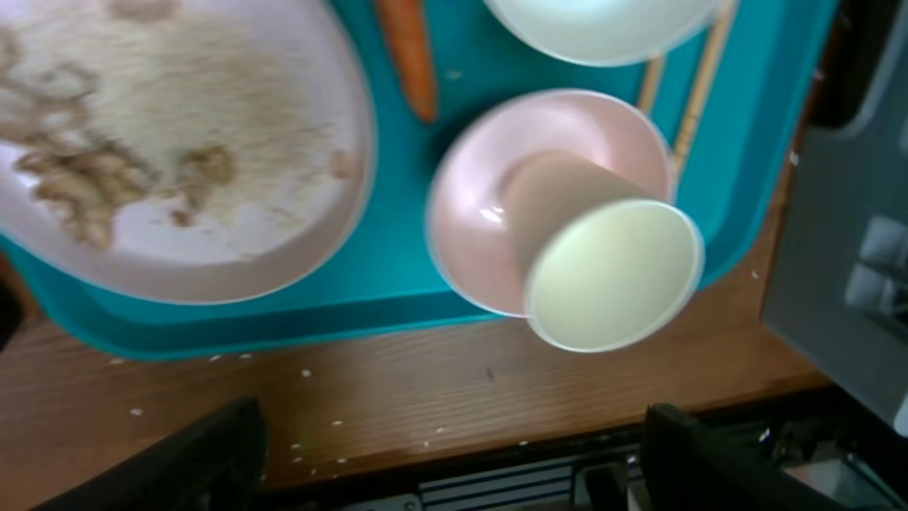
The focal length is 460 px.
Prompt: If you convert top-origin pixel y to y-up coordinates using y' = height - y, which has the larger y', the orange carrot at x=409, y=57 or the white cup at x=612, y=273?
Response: the orange carrot

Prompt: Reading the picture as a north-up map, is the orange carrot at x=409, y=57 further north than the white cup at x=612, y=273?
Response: yes

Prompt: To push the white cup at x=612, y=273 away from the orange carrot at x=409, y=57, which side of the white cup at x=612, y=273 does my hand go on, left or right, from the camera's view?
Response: left

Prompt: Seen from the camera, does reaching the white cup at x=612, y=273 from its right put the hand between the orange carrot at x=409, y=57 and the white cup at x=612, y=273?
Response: no

